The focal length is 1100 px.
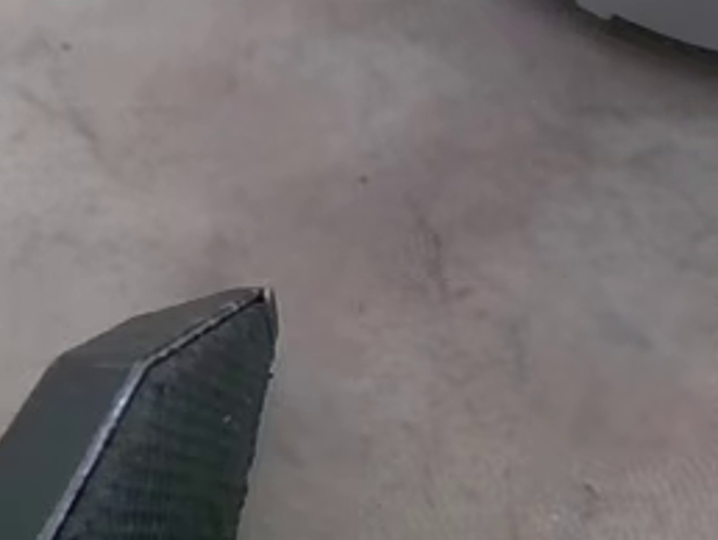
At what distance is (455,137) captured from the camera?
0.13 m

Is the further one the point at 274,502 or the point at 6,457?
the point at 274,502

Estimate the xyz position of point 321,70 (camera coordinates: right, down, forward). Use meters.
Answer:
(-0.004, -0.025, 0.140)

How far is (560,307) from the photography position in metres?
0.12

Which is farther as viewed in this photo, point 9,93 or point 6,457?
point 9,93

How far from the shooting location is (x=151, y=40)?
14.4 centimetres

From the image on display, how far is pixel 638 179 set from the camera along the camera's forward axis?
12.8 centimetres

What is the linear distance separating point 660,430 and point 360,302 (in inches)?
1.32

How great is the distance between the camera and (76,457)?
0.07 meters

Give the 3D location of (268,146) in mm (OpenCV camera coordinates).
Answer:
(-10, -15, 132)

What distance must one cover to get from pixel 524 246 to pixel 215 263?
0.03 meters

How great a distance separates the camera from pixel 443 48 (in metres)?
0.14

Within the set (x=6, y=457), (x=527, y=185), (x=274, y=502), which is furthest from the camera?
(x=527, y=185)

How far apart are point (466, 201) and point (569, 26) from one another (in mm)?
36

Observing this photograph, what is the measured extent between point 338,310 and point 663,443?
0.118 ft

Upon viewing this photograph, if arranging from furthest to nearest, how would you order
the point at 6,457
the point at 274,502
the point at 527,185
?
1. the point at 527,185
2. the point at 274,502
3. the point at 6,457

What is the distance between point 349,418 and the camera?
108 millimetres

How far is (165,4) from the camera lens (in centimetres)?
14.9

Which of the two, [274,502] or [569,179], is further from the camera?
[569,179]

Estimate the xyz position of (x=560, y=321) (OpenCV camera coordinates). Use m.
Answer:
(0.021, 0.005, 0.115)

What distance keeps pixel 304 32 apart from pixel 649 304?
5.9 centimetres

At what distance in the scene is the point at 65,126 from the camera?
0.441 feet
